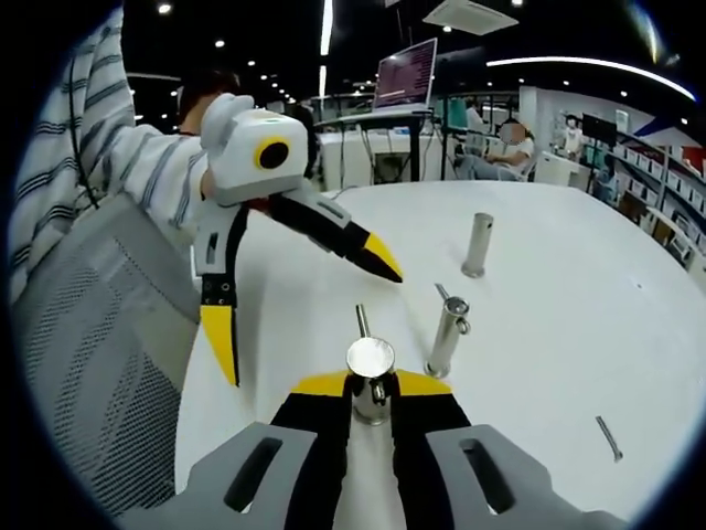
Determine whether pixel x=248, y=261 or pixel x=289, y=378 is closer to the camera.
Pixel x=289, y=378.
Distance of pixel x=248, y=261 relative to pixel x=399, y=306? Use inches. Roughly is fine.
Approx. 8 inches.
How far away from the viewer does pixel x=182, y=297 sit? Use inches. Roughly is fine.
Approx. 8 inches.
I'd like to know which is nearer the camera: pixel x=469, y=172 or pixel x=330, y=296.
Pixel x=330, y=296.
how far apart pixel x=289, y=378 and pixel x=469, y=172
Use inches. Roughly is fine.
Approx. 82 inches.
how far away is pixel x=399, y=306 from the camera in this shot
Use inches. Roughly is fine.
Approx. 8 inches.
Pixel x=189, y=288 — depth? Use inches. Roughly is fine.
Approx. 8 inches.
